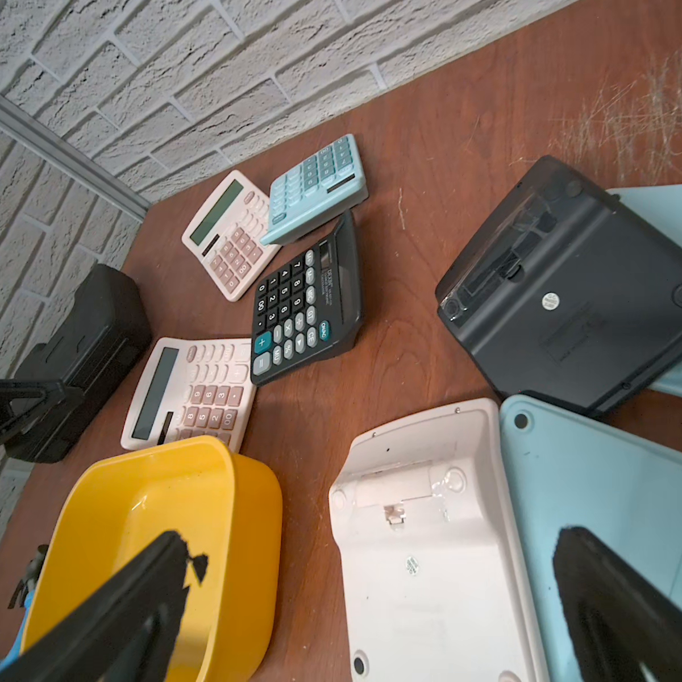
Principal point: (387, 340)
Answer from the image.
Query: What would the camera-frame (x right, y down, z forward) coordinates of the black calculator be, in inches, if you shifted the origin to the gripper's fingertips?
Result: -2.4, -3.1, 10.3
